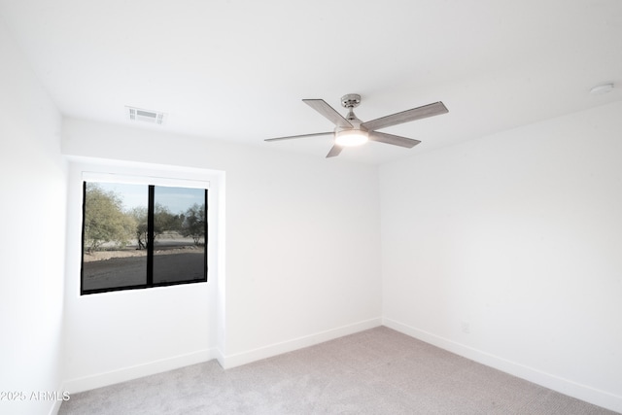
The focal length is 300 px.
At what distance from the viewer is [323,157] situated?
4199 millimetres

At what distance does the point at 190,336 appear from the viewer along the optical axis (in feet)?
11.1

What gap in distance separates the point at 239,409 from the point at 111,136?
2.73 meters

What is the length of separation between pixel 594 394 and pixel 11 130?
4.55 metres

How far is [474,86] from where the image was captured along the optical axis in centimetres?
217

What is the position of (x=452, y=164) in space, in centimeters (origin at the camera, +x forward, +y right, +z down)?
(372, 177, -54)

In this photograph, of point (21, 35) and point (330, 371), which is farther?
point (330, 371)

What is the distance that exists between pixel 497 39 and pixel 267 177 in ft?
8.73

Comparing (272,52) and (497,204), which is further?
(497,204)

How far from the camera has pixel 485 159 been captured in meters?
3.37

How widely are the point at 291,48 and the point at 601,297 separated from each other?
3.21 meters

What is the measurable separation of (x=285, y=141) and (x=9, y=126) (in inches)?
90.3

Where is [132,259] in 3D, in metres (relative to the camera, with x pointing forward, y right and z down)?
(3.31, -1.99, 0.59)

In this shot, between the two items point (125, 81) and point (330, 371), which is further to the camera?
point (330, 371)

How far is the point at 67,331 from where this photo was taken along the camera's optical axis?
9.14 feet

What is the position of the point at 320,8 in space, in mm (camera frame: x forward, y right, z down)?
(1386, 43, -930)

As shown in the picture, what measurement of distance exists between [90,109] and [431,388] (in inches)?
155

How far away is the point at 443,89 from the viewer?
2207 mm

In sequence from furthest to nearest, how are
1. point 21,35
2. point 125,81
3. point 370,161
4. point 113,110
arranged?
point 370,161 > point 113,110 > point 125,81 > point 21,35

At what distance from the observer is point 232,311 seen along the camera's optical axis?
11.0ft

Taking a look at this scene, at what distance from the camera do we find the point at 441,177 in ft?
12.6

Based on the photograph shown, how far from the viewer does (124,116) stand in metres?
2.64

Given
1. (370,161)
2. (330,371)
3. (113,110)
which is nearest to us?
(113,110)
